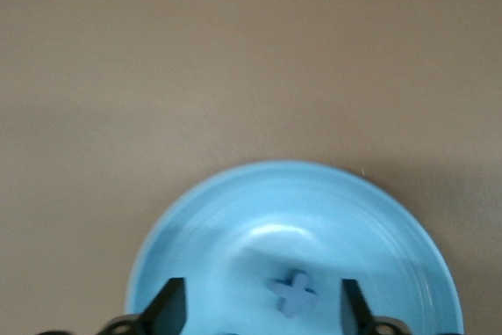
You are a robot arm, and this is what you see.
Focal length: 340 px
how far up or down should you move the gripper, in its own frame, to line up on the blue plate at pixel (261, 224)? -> 26 mm up.
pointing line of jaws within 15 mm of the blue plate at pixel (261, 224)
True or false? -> False.
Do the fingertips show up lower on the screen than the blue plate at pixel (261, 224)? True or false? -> True.
